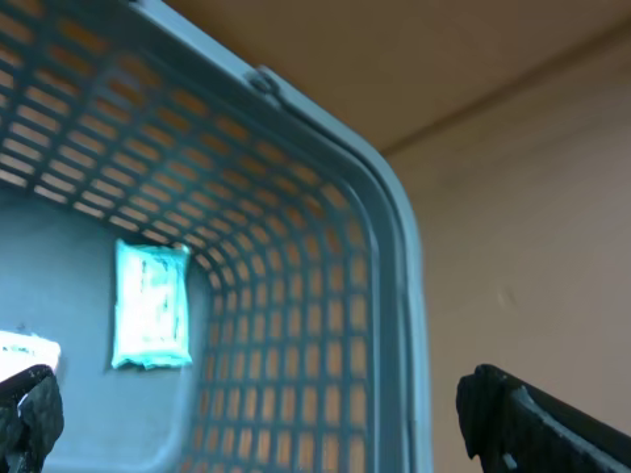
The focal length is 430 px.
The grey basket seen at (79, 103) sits 0.291 meters from the camera.
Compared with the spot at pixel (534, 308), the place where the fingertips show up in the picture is lower.
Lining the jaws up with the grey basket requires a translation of 0.128 meters left and 0.027 meters up.
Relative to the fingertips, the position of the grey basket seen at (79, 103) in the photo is higher.
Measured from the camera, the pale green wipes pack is 0.412 meters away.
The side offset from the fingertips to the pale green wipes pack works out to 0.110 meters left.
